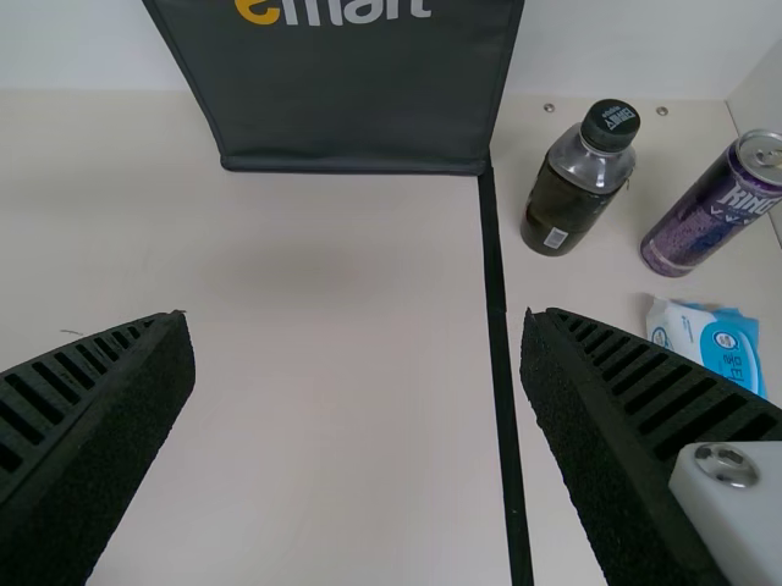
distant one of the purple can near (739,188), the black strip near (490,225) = The black strip
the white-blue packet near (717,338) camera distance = 40.5 centimeters
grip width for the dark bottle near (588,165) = 6.7 centimeters
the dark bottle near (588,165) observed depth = 38.9 centimeters
